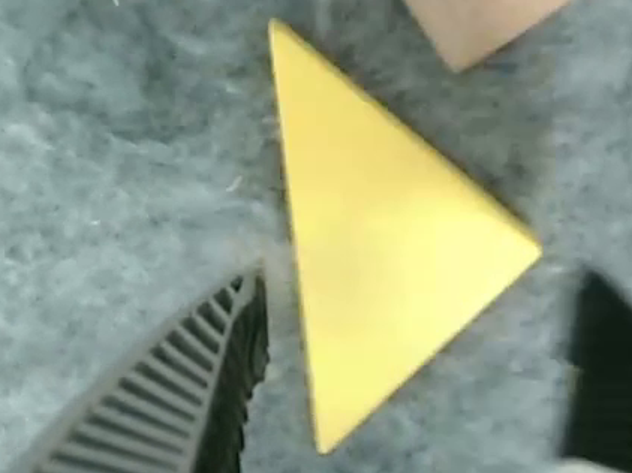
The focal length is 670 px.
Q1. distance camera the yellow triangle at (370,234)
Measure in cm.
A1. 12.9 centimeters, roughly.

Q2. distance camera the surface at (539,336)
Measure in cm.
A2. 15.0 centimeters, roughly.

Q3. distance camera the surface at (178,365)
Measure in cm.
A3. 10.0 centimeters, roughly.

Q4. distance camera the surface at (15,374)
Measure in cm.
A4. 15.6 centimeters, roughly.

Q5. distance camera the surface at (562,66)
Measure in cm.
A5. 12.7 centimeters, roughly.

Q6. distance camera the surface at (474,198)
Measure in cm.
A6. 12.6 centimeters, roughly.

